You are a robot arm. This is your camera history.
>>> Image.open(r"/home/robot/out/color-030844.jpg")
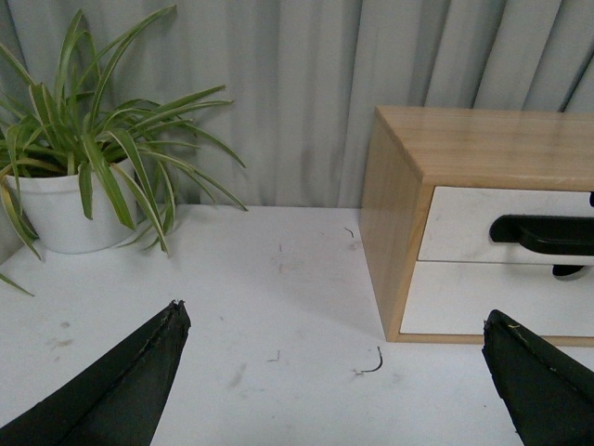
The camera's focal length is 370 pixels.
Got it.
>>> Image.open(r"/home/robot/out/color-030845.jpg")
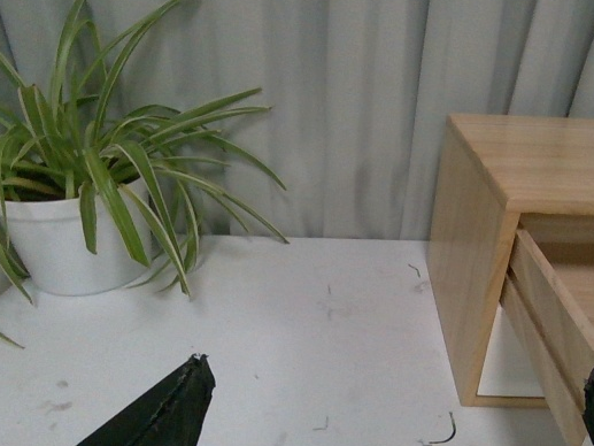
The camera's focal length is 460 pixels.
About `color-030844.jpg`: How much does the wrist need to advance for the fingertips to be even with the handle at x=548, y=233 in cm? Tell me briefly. Approx. 20.2 cm.
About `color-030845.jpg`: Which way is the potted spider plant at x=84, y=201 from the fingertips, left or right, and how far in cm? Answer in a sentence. That's 24.8 cm to the left.
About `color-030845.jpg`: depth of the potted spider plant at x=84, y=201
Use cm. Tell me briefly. Approximately 41.3 cm.
